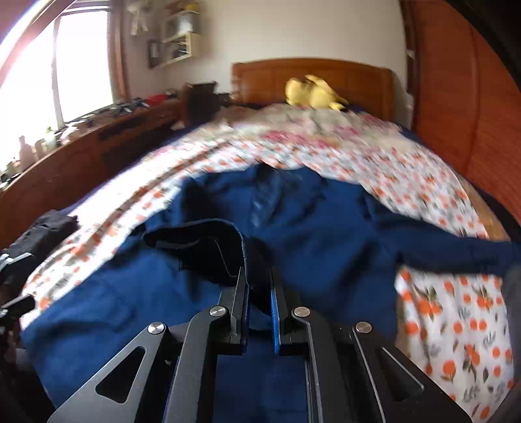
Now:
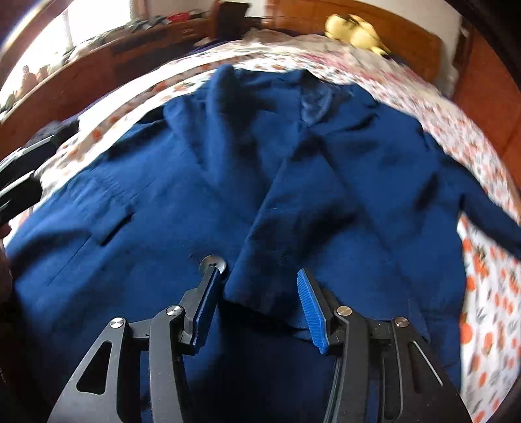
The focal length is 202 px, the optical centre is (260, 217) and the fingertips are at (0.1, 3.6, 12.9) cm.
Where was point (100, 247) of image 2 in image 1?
[115, 334]
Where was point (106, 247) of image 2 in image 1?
[119, 334]
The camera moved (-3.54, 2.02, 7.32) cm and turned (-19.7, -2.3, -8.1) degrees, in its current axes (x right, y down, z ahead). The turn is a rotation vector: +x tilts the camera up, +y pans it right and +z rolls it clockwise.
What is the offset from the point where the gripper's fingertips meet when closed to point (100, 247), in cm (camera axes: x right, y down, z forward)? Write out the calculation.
Match in image 1: (115, 334)
Lens distortion: too large to triangulate
Estimated depth: about 11.3 cm
Right of the camera: about -11.8 cm
Down from the camera: about 2.2 cm
From the fingertips = (right, down, depth) - fingertips = (-11.8, 2.2, 11.3) - (0.1, 3.6, 12.9) = (-11.9, -1.4, -1.6) cm
Between the fingers? no
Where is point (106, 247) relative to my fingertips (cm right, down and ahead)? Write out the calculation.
Match in image 1: (119, 334)
Lens distortion: too large to triangulate
Estimated depth: about 11.4 cm
Right of the camera: about -11.1 cm
Down from the camera: about 2.2 cm
From the fingertips = (right, down, depth) - fingertips = (-11.1, 2.2, 11.4) - (0.1, 3.6, 12.9) = (-11.2, -1.4, -1.5) cm
Between the fingers? no
